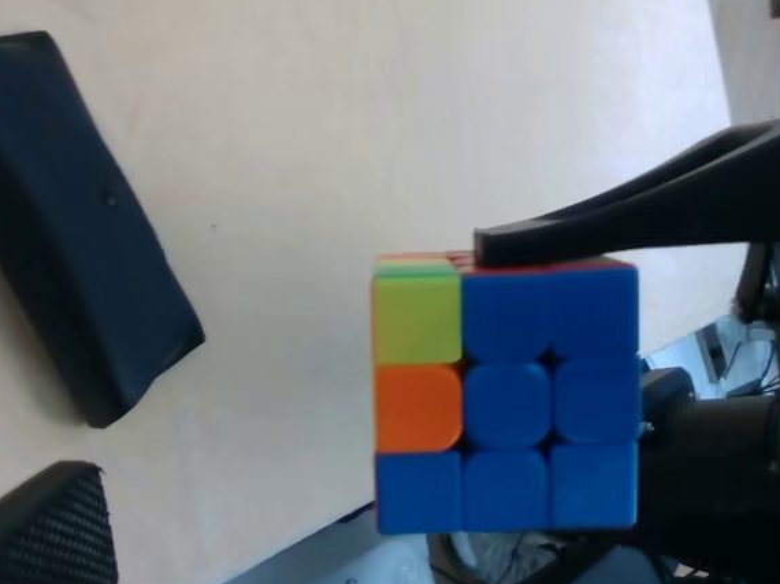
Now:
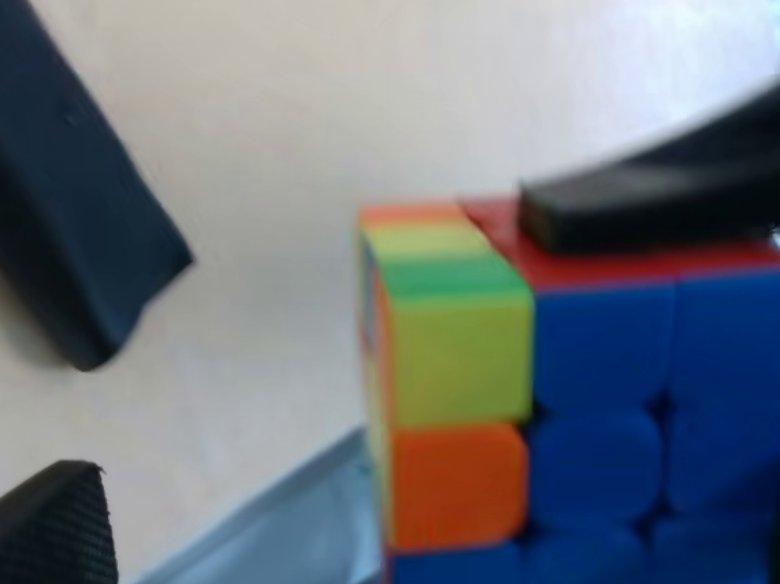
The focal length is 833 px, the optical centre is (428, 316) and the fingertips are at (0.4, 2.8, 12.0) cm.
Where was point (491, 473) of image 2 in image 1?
[440, 400]
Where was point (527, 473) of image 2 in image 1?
[462, 402]
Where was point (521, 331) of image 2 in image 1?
[453, 301]
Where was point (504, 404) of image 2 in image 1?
[444, 351]
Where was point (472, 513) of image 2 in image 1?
[425, 432]
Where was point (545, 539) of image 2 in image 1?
[478, 453]
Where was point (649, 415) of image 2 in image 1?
[541, 364]
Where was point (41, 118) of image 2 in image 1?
[87, 198]
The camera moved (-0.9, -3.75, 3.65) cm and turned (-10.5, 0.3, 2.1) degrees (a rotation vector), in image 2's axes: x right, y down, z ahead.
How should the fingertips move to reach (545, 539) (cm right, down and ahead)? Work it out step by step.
Same point in image 1: (478, 453)
Lens distortion: small
With the camera's turn undone = (478, 453) rotated by (10.5, -0.3, -2.1) degrees = (475, 297)
Parallax in y = 297 − 539 = -242 px
Pixels from centre = 297 − 316 = -19 px
Depth = (focal length × move down − pixels from centre × move ahead) / parallax = (833 × (-3.75) − (-19) × 3.65) / (-242) = (-3123.75 − (-69.35)) / (-242) = -3054.4 / (-242) = 12.6 cm
Right of the camera = (x − centre x) × depth / focal length = (545 − 428) × 12.6 / 833 = 1.8 cm
Down from the camera = (y − centre y) × depth / focal length = (539 − 316) × 12.6 / 833 = 3.4 cm
From the fingertips = (right, down, depth) − fingertips = (1.8, 3.4, 12.6) − (0.4, 2.8, 12.0) = (1.4, 0.6, 0.6) cm
Between the fingers? yes
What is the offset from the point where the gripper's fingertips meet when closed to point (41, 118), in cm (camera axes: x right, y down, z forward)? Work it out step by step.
Same point in image 1: (87, 198)
Lens distortion: small
With the camera's turn undone = (87, 198) rotated by (10.5, -0.3, -2.1) degrees = (60, 49)
Parallax in y = 49 − 118 = -69 px
Pixels from centre = 49 − 316 = -267 px
Depth = (focal length × move down − pixels from centre × move ahead) / parallax = (833 × (-3.75) − (-267) × 3.65) / (-69) = (-3123.75 − (-974.55)) / (-69) = -2149.2 / (-69) = 31.1 cm
Right of the camera ≈ -14.2 cm
Down from the camera ≈ -7.3 cm
From the fingertips = (right, down, depth) − fingertips = (-14.2, -7.3, 31.1) − (0.4, 2.8, 12.0) = (-14.6, -10.1, 19.1) cm
Between the fingers? no
